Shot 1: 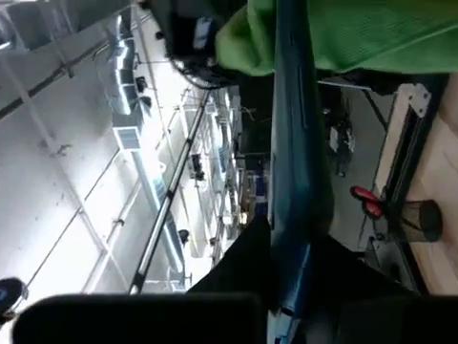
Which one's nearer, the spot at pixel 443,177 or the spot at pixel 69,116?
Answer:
The spot at pixel 443,177
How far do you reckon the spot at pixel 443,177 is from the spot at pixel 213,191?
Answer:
Around 463 cm
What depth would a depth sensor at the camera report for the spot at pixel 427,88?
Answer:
Around 55 cm
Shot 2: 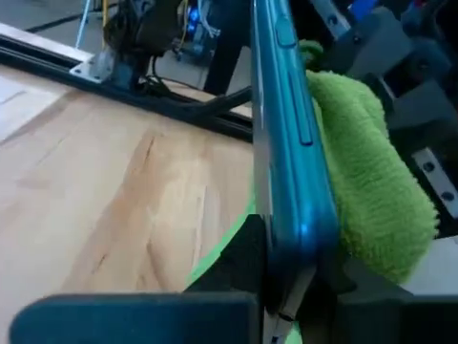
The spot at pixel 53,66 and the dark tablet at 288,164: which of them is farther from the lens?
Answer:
The spot at pixel 53,66
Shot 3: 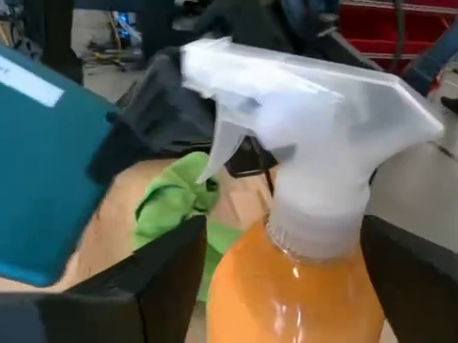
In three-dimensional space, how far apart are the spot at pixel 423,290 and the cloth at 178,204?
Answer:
Around 31 cm
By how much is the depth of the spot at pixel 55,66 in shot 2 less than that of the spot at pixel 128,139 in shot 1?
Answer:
372 cm
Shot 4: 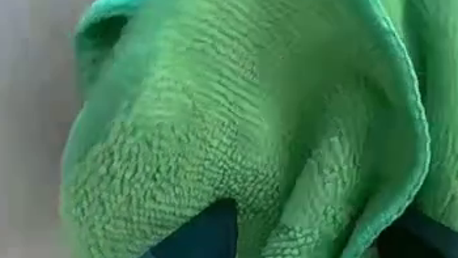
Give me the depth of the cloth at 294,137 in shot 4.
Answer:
Around 10 cm
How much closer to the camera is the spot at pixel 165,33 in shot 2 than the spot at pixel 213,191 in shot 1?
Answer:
463 cm
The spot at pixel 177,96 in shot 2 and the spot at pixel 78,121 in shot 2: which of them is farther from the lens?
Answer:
The spot at pixel 177,96 in shot 2
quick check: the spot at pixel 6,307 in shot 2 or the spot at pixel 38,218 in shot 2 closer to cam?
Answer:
The spot at pixel 6,307 in shot 2
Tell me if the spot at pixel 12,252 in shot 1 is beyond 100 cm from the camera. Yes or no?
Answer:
Yes
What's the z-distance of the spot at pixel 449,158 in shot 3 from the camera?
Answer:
Around 220 cm
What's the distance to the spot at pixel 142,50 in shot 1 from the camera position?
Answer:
Around 456 cm
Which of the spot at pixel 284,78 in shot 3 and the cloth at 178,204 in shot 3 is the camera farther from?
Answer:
The cloth at 178,204 in shot 3
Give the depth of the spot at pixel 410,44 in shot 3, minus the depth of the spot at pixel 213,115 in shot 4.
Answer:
197 cm
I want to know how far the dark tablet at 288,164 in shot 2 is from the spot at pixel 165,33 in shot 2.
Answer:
Around 49 cm
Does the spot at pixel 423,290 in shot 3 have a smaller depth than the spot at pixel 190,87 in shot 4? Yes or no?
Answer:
Yes
